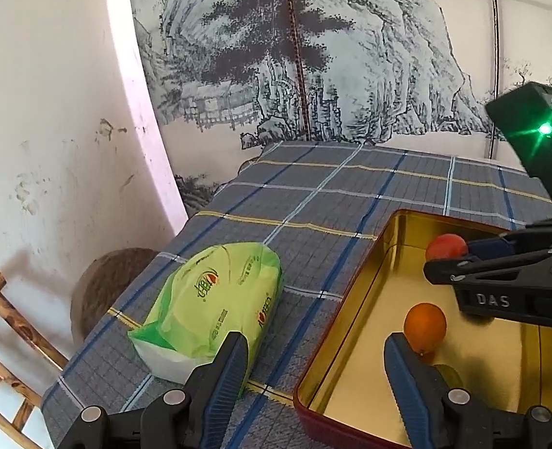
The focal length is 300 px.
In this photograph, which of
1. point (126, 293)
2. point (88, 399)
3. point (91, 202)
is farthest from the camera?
point (91, 202)

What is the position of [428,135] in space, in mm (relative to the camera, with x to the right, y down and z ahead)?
(379, -240, 671)

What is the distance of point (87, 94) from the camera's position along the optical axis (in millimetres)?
721

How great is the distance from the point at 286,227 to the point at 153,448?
0.357m

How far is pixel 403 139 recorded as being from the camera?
0.702m

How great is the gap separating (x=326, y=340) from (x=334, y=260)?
5.93 inches

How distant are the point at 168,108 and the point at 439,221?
33.72 inches

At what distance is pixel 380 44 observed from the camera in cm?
59.1

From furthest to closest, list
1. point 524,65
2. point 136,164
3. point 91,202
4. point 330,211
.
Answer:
1. point 136,164
2. point 91,202
3. point 524,65
4. point 330,211

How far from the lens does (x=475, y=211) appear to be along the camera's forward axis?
0.362 meters

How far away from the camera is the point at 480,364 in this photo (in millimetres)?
179

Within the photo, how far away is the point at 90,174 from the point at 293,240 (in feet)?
2.450

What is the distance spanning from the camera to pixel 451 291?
9.88 inches

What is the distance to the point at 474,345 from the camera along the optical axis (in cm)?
19.5

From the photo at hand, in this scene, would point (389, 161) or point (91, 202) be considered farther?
point (91, 202)

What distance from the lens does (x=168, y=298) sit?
22.3cm

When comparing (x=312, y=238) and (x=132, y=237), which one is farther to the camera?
(x=132, y=237)

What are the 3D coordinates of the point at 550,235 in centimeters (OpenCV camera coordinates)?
(17.4, 0.0, 13.2)

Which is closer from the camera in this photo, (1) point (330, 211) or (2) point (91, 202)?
(1) point (330, 211)

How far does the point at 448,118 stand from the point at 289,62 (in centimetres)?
42.1

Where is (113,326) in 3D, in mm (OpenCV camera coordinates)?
(-192, 110, 295)

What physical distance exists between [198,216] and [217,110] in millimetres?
469

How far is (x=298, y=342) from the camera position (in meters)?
0.241
